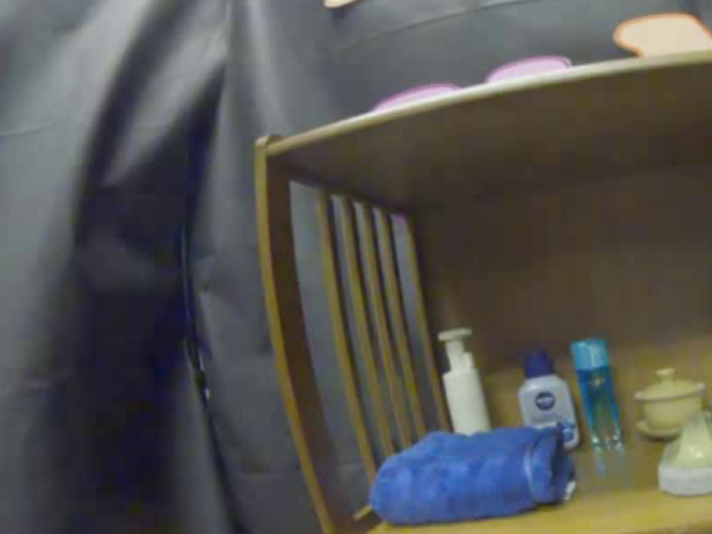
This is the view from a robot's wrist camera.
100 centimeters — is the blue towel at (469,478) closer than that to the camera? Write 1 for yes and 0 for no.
1
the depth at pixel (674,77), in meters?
0.383 meters.
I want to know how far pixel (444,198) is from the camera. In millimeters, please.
740 millimeters.
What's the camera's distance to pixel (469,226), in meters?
0.773 meters.
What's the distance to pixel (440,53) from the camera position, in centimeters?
87.8 centimeters.
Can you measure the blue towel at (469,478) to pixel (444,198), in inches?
16.2 inches.
